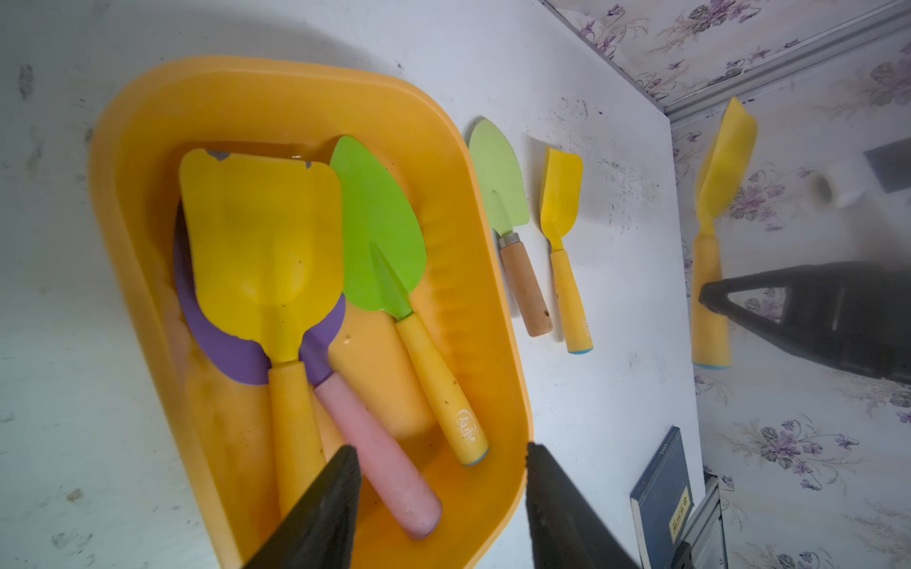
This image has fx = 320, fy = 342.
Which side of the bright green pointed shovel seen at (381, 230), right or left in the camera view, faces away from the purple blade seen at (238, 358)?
right

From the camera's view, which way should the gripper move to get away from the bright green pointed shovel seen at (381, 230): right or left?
right

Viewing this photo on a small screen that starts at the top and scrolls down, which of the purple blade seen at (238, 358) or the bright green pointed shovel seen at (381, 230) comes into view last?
the purple blade

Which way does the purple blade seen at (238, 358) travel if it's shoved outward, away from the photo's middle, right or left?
left

